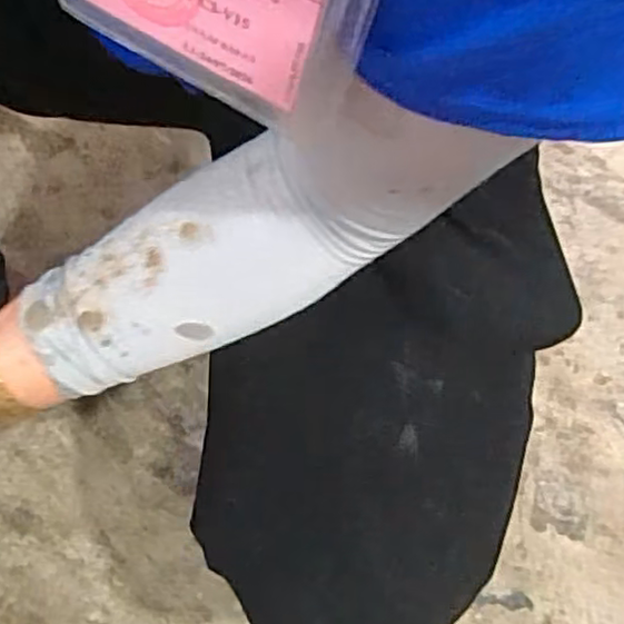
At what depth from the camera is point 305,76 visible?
20.2cm

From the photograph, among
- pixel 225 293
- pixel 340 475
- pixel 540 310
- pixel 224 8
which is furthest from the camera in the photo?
pixel 540 310

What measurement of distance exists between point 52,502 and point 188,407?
0.135 metres

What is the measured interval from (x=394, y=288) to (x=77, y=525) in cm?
33.4

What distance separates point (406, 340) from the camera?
346 mm

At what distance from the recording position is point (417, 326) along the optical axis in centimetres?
34.6

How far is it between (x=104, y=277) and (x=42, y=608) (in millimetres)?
316

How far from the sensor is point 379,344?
351 millimetres

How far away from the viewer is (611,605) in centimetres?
58.3

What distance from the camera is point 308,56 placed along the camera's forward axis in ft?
0.645

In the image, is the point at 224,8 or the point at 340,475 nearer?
the point at 224,8

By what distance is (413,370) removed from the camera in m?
0.344

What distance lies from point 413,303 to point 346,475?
0.087m

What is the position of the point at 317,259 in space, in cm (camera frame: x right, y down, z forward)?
(0.1, -2.1, 29.9)

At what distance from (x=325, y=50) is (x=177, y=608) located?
443 mm

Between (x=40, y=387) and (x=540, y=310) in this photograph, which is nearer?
(x=40, y=387)

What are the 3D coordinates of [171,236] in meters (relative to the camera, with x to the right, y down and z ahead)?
(-0.061, -0.032, 0.305)

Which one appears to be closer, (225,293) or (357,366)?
(225,293)

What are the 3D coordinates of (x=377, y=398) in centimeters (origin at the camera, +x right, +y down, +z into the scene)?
(2.9, 4.1, 34.7)

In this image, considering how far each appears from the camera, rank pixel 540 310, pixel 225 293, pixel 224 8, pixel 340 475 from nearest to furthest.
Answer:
pixel 224 8, pixel 225 293, pixel 340 475, pixel 540 310

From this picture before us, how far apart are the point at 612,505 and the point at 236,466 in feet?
1.261

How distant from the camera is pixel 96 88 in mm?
524

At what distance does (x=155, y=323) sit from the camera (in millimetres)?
308
